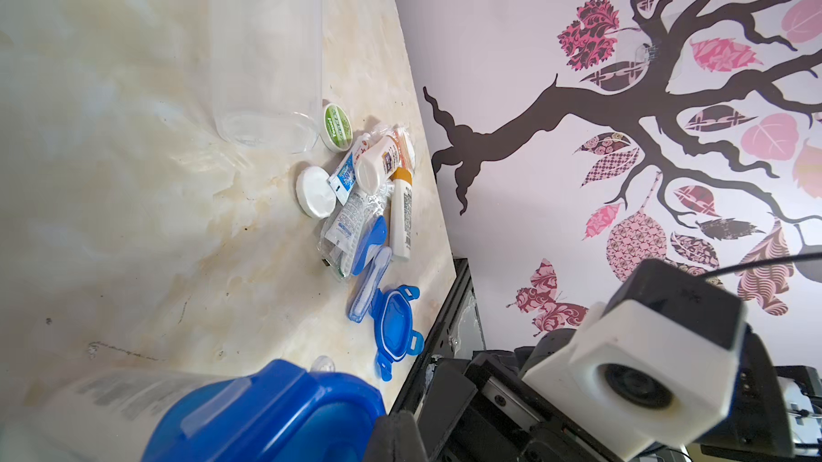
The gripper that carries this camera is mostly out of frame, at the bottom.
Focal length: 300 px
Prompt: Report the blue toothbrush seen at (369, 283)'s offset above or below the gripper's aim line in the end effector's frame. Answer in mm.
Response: It's 88 millimetres down in the gripper's frame.

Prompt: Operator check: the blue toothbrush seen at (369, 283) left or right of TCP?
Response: That's left.

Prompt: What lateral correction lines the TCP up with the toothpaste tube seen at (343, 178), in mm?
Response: Around 47 millimetres to the left.

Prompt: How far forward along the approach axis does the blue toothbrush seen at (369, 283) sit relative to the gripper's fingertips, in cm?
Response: 23.4 centimetres forward.

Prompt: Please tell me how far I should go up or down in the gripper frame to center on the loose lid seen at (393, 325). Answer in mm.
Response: The gripper's vertical error to the loose lid seen at (393, 325), expressed in its own frame, is 164 millimetres down.

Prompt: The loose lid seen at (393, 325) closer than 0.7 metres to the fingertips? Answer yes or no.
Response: yes

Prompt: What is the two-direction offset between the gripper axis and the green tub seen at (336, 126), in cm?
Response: It's 5.6 centimetres to the left and 6.1 centimetres up.

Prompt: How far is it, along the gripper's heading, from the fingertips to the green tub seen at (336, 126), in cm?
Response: Approx. 28.8 centimetres.

